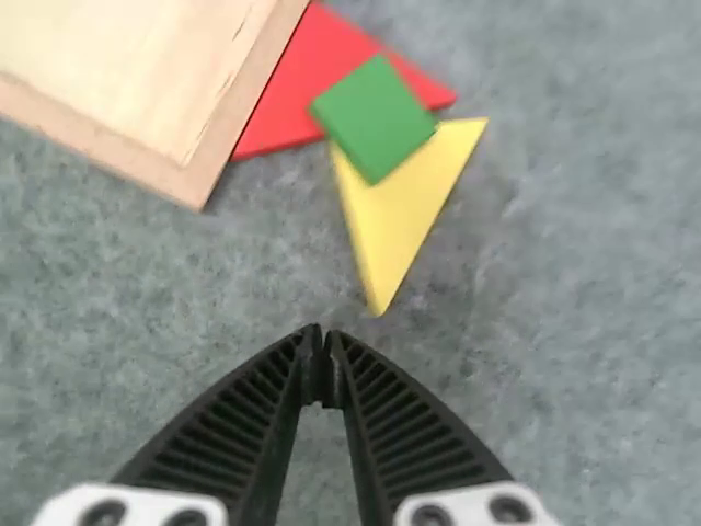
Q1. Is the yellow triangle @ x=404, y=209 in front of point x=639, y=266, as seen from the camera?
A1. yes

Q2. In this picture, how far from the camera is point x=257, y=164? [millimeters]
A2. That's 178 millimeters.

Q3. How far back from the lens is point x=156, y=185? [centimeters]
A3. 16.1 centimeters, roughly.

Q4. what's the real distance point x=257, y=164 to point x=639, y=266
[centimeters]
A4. Around 19.1 centimeters.

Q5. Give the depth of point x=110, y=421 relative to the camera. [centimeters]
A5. 15.2 centimeters from the camera.

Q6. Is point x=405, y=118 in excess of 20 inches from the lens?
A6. no

